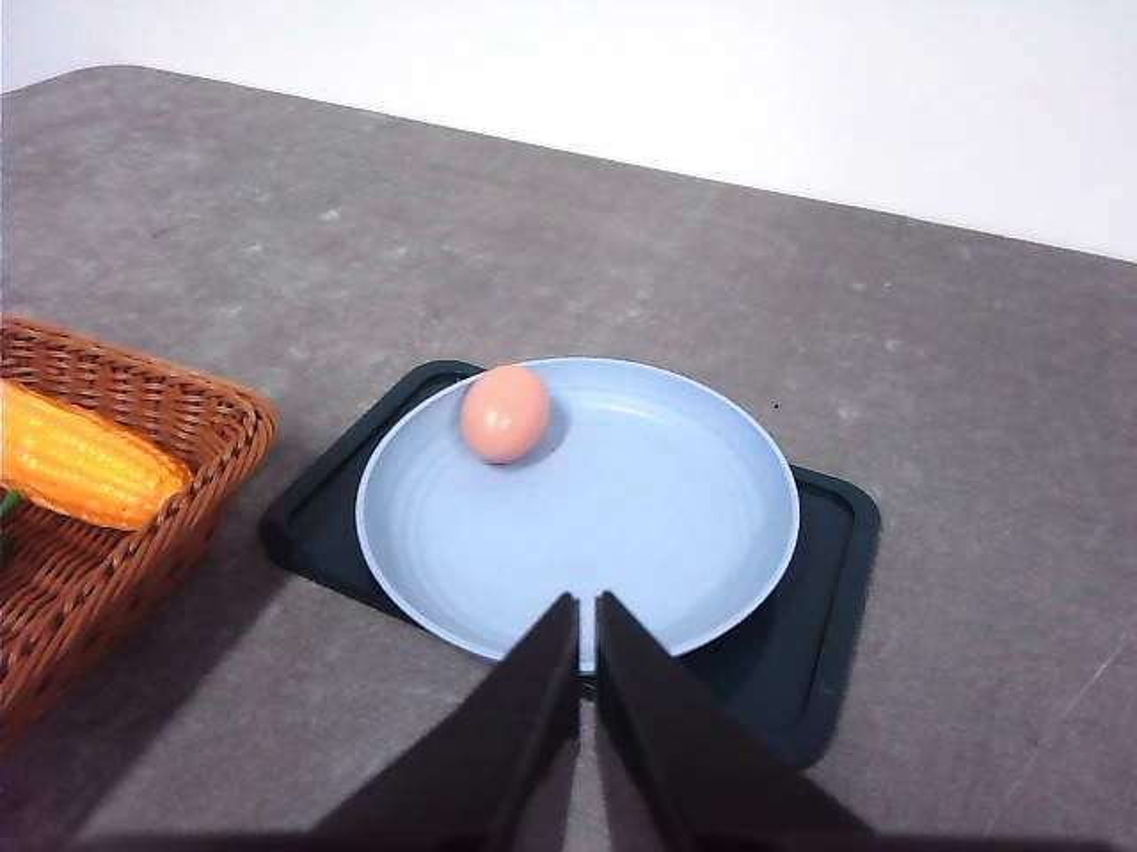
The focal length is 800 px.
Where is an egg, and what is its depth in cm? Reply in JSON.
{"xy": [507, 400], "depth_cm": 39.4}
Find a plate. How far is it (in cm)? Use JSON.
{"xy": [652, 496], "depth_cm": 39.7}
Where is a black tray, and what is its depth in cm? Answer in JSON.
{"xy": [775, 673], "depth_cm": 33.0}
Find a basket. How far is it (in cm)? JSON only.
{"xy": [48, 638], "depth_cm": 26.3}
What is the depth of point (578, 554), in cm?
36.9
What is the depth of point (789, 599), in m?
0.360
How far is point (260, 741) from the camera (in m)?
0.303
